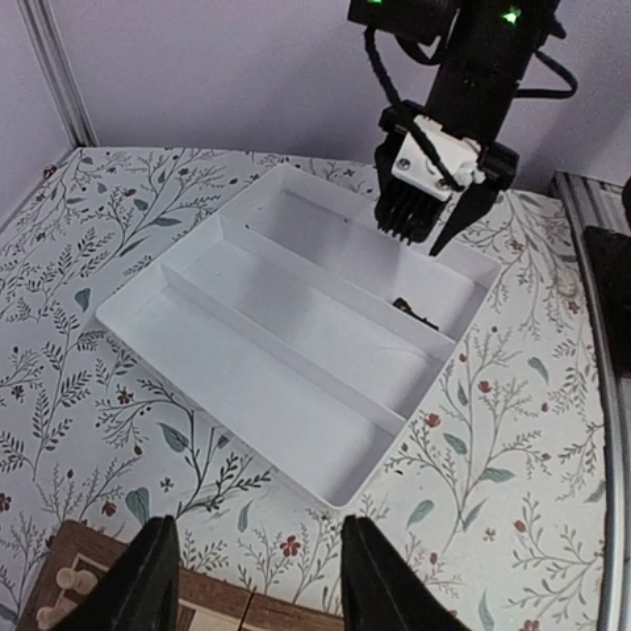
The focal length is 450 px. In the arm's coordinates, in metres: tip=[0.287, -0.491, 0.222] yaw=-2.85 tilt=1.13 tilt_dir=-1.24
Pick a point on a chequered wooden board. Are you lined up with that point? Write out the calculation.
Chequered wooden board: at (213, 605)
Going straight down, the gripper lands at: (290, 588)
Gap right in the image ≈ -0.047 m
Gap up in the image ≈ -0.013 m
Image right, in the arm's axes = (cos(yaw), sin(yaw)) = (cos(-2.85), sin(-2.85)) = (-0.958, -0.287)
Image up, in the arm's axes = (-sin(yaw), cos(yaw)) = (0.287, -0.958)
Move = gap right · image right + gap up · image up = -0.047 · (-0.958, -0.287) + (-0.013) · (0.287, -0.958) = (0.041, 0.026) m
Goal = tip + move = (0.287, -0.491) + (0.041, 0.026) = (0.328, -0.465) m
Length of the move = √(0.041² + 0.026²) = 0.049 m
Lined up (within 0.02 m)? 0.049 ≥ 0.02, so no
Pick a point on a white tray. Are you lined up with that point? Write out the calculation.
White tray: at (312, 342)
Going straight down, the gripper lands at: (290, 588)
Gap right in the image ≈ 0.024 m
Gap up in the image ≈ 0.195 m
Image right, in the arm's axes = (cos(yaw), sin(yaw)) = (cos(-2.85), sin(-2.85)) = (-0.958, -0.287)
Image up, in the arm's axes = (-sin(yaw), cos(yaw)) = (0.287, -0.958)
Move = gap right · image right + gap up · image up = 0.024 · (-0.958, -0.287) + 0.195 · (0.287, -0.958) = (0.033, -0.194) m
Goal = tip + move = (0.287, -0.491) + (0.033, -0.194) = (0.320, -0.685) m
Length of the move = √(0.033² + (-0.194)²) = 0.197 m
Lined up (within 0.02 m)? 0.197 ≥ 0.02, so no
